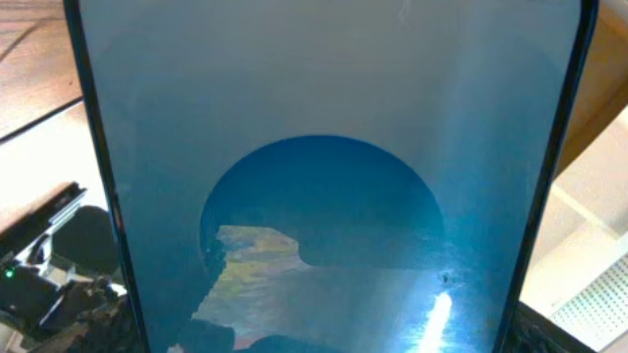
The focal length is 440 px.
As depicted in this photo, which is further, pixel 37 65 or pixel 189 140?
pixel 37 65

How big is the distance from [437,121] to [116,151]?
5.4 cm

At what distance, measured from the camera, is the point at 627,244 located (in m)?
2.711

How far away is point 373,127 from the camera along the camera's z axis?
0.072 metres

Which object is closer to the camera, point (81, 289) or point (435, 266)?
point (435, 266)

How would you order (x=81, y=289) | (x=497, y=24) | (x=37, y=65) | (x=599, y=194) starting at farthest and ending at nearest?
(x=599, y=194) > (x=81, y=289) > (x=37, y=65) > (x=497, y=24)

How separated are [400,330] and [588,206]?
3078mm

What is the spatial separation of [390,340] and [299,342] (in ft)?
0.061

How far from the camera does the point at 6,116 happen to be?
0.365 m

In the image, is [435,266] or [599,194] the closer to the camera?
[435,266]

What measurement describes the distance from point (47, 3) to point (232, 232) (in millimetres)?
325

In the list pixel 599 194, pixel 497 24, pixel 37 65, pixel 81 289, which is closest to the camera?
pixel 497 24

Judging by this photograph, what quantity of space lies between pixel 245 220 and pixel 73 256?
2.163ft

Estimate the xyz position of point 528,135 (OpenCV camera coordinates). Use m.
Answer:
(0.035, -0.007, 0.071)

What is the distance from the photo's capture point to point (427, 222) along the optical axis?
0.257 ft

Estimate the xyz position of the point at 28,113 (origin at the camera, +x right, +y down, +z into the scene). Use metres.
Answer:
(-0.257, -0.057, 0.399)

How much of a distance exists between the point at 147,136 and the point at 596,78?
1.078 m

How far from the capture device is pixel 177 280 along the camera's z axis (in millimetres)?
86

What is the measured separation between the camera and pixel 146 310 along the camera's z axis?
8.9cm

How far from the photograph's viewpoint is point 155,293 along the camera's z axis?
87 millimetres

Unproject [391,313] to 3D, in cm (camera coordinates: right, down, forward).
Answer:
(1.5, 2.7, 8.7)

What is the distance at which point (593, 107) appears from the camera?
0.928 meters

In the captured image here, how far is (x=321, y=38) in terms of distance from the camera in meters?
0.066
